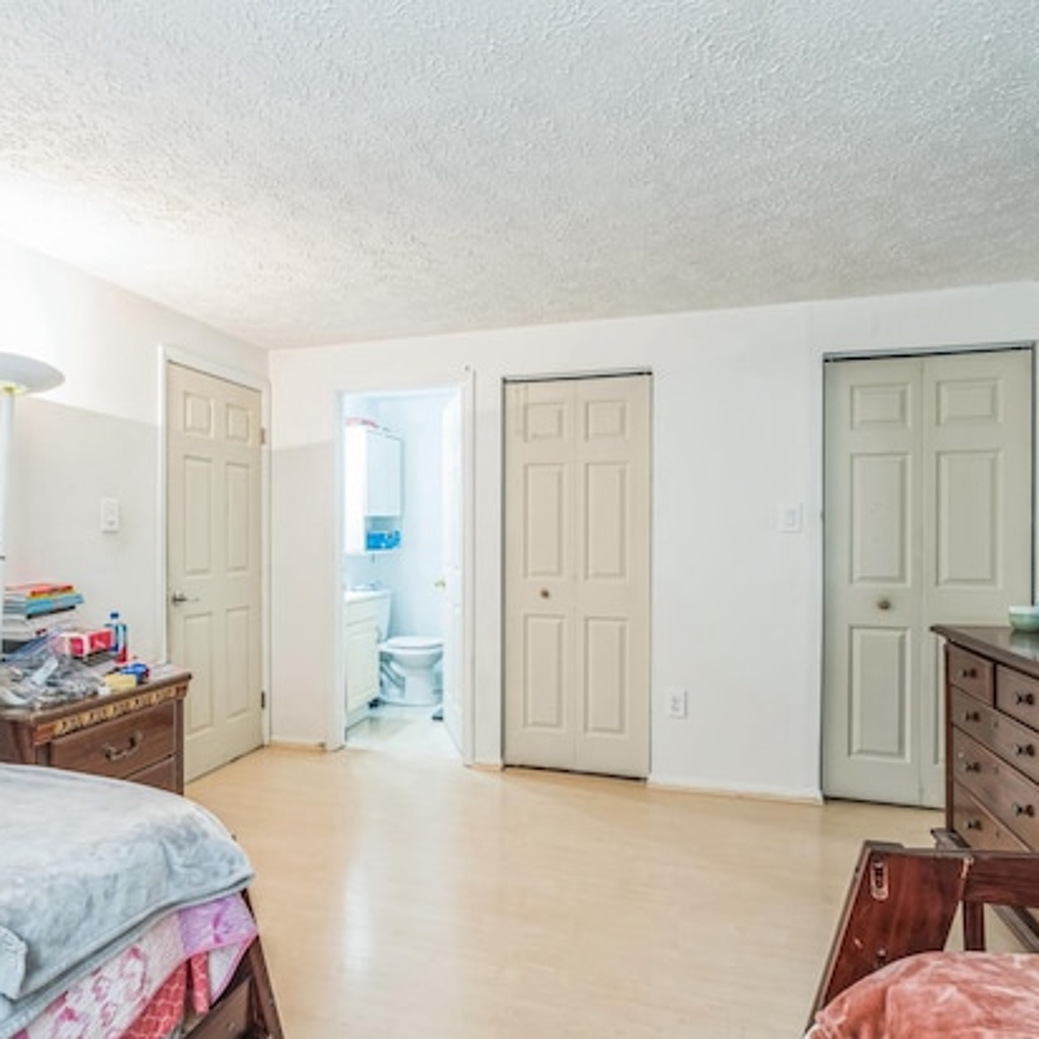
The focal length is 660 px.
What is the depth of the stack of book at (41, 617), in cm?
224.2
